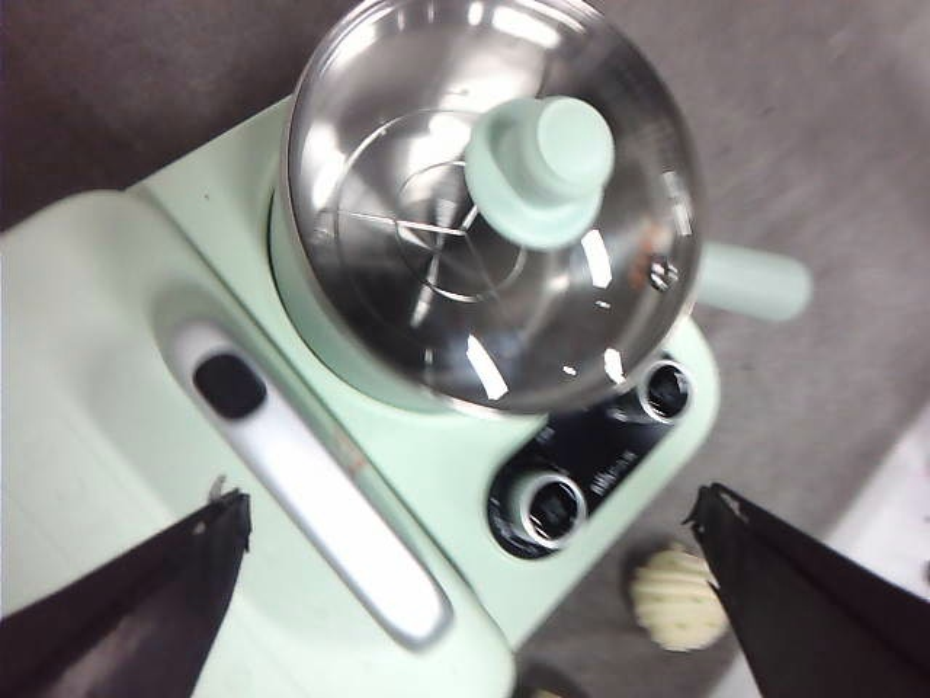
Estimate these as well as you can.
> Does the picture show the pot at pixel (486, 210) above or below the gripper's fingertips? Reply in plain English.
The pot at pixel (486, 210) appears above the gripper's fingertips in the picture.
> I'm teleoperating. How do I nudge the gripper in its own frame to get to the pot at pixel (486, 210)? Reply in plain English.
The move is 0.2 cm right, 4.0 cm up and 10.4 cm forward.
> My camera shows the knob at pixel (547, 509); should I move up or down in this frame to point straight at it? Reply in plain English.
I'd say down.
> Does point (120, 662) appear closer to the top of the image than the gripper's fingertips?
No.
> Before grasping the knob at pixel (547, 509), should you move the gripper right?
yes
